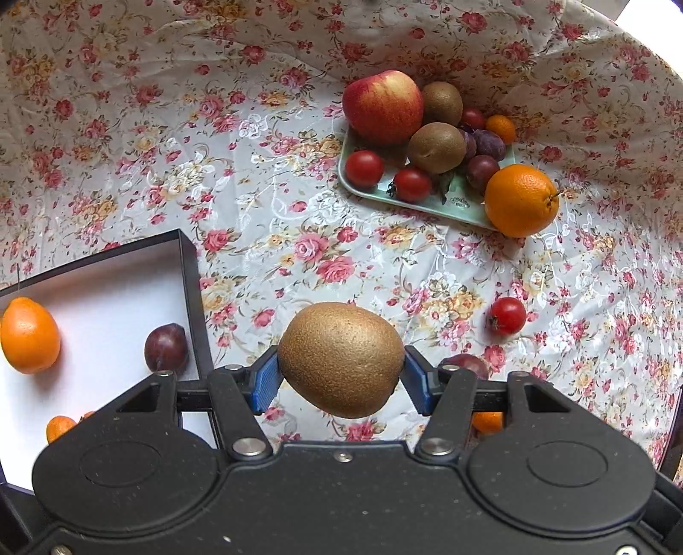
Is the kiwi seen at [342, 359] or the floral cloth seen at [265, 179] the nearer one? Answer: kiwi
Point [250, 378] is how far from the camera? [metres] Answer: 0.105
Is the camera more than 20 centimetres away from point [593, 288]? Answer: Yes
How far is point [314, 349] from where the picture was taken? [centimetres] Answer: 12.3
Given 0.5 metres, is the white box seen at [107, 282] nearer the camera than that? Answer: Yes
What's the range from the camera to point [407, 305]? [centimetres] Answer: 25.1
